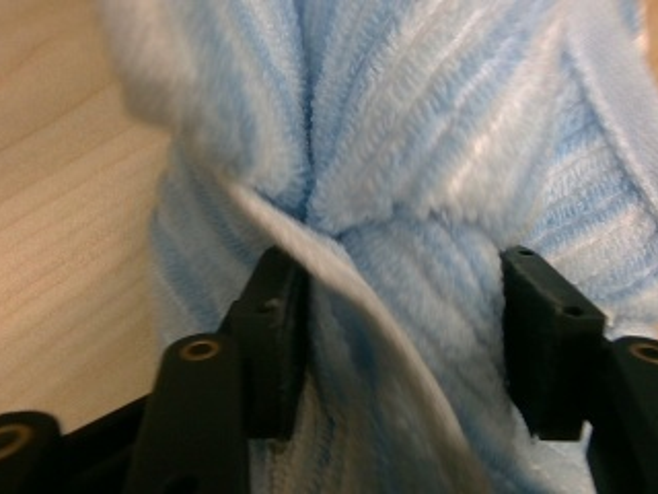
how far away is the point at (576, 350) from the camera in this shot
(Unit: millimetres)
69 mm

Can you tell how far the towel at (406, 155) is from the camera, in millimetres?
96 mm

Need the closer of the point at (556, 357) and the point at (171, 262) to the camera.
the point at (556, 357)

Please report the distance between the lens and the point at (70, 182). (Unit: millimetres)
137 mm

Tell me the distance from the camera to the point at (50, 132). (Unit: millimetres)
139 mm

Find the distance between the point at (151, 190) and the camera. (Unit: millimetres)
142 mm

Measure the straight-line distance from the towel at (406, 155) to the point at (50, 132). (Unit: millimetres)
110 mm

